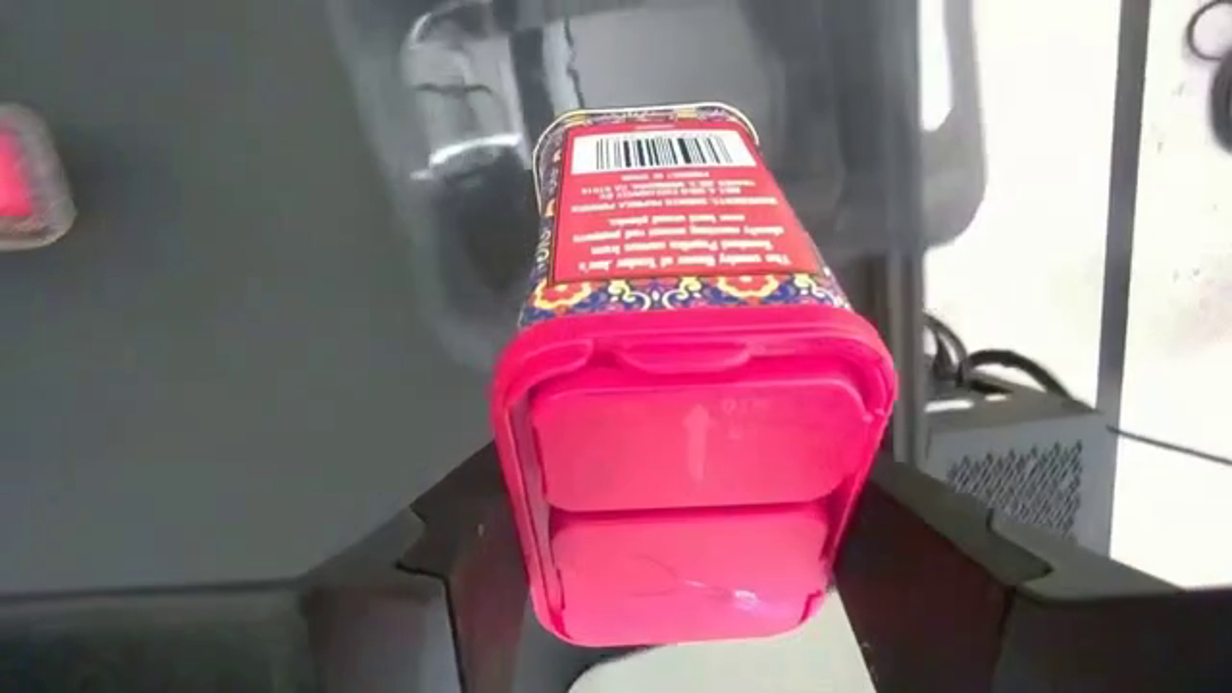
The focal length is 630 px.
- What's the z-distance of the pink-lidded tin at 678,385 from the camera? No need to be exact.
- It's about 0.07 m away.
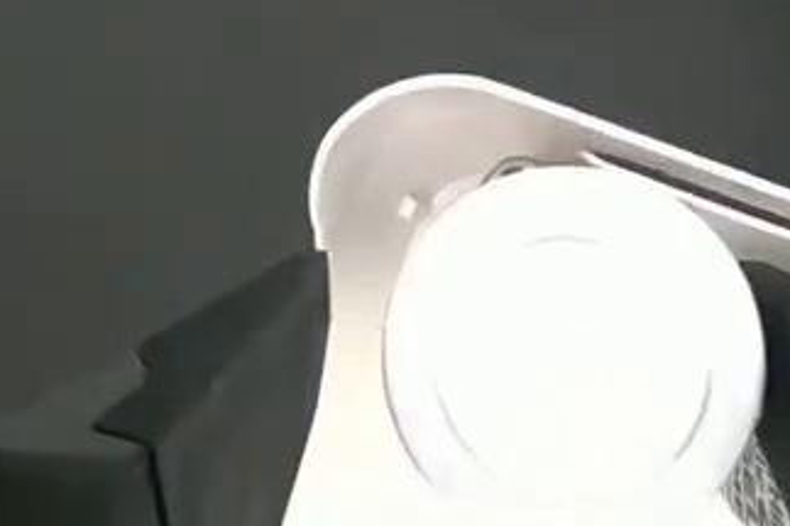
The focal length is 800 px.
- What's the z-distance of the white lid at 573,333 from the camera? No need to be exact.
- It's about 0.09 m away.
